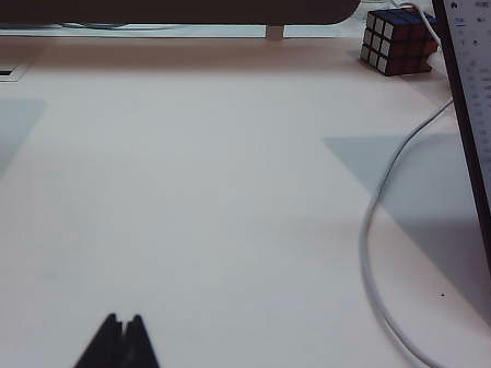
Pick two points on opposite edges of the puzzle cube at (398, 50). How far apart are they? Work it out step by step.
Real span ≈ 7.6 cm
Edge pixels: (396, 9), (400, 75)
Apparent span = √((400 - 396)² + (75 - 9)²) = 66 px
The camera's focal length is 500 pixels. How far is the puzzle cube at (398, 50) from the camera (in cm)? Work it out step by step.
Depth = focal length × real span / apparent span = 500 × 7.6 / 66 = 57.6 cm
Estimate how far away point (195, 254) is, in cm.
32.8
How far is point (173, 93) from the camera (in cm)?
54.5
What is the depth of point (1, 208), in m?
0.371
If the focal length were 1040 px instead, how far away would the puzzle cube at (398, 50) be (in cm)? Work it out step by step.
Depth = focal length × real span / apparent span = 1040 × 7.6 / 66 = 119.8 cm
